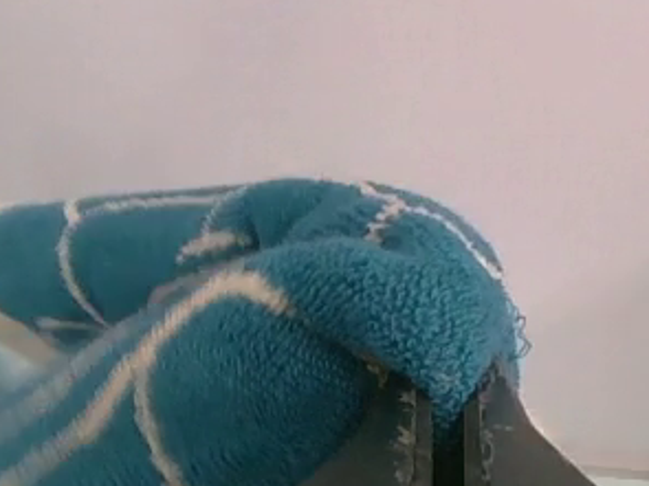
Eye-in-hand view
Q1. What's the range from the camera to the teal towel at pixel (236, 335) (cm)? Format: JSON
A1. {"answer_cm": 13.5}

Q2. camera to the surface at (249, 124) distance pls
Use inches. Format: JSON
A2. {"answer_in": 19.3}

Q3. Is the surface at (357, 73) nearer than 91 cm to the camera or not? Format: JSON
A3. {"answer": true}

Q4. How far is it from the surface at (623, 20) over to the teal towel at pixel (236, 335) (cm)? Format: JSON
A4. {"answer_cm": 35.5}

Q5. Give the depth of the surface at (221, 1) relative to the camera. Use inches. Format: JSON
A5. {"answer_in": 17.3}

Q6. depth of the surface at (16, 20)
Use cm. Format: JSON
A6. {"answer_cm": 46.0}

